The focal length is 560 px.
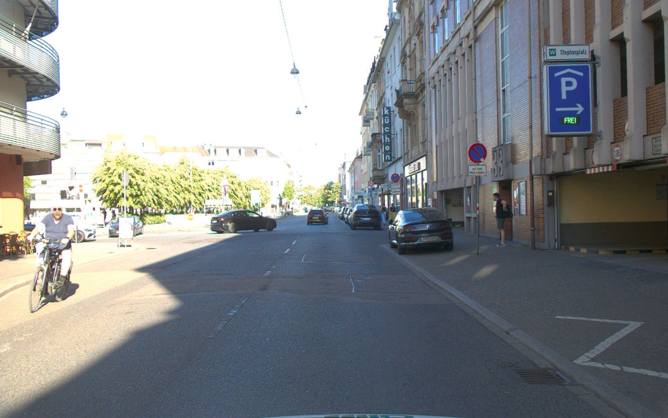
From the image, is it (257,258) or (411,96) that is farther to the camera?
(411,96)

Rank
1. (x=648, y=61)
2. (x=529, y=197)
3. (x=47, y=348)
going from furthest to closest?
(x=529, y=197) → (x=648, y=61) → (x=47, y=348)

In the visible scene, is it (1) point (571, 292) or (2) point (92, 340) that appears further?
(1) point (571, 292)

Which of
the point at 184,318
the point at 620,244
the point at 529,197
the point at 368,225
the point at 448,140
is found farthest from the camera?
the point at 368,225

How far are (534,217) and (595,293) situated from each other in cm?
829

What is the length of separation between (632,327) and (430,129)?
28127 millimetres

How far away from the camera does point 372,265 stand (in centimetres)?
1551

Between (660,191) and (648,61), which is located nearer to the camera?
(648,61)

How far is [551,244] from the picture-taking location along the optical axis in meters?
16.8

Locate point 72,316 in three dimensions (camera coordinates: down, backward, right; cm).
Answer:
(164, -877, -417)

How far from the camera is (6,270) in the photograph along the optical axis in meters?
16.0

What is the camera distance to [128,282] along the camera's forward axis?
13.0 meters

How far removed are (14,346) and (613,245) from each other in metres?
14.8

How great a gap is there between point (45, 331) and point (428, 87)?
2941 cm

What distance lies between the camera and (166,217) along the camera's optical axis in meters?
70.8

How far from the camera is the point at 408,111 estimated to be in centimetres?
3854

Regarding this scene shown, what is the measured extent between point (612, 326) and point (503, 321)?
1.37 m

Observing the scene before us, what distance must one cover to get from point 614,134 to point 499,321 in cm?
722

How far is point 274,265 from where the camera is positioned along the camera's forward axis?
49.1 feet

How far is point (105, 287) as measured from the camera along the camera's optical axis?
40.3ft

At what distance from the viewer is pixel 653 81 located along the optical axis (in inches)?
456

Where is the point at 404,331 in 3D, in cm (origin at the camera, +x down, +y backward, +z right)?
(154, -720, 84)

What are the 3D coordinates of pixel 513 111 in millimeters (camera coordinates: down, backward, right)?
(-3077, -19375, 5982)
